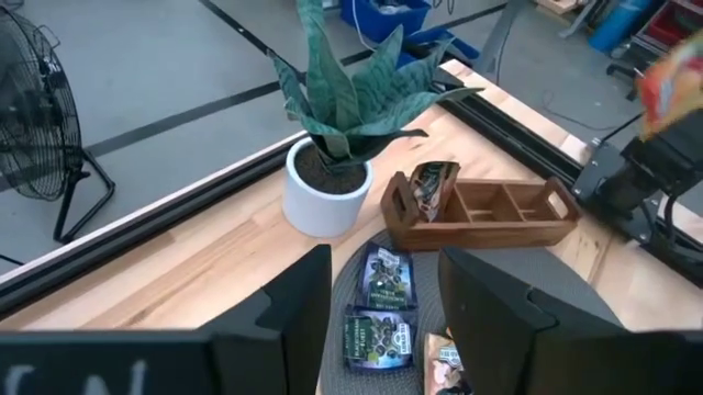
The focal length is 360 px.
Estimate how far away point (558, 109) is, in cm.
259.0
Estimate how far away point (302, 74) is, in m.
2.052
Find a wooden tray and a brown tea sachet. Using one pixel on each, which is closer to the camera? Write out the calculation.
Wooden tray: pixel (501, 214), depth ≈ 47.5 cm
Brown tea sachet: pixel (433, 179), depth ≈ 40.8 cm
Compare the depths: 40.8 < 47.5
Closer: brown tea sachet
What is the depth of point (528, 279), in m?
0.443
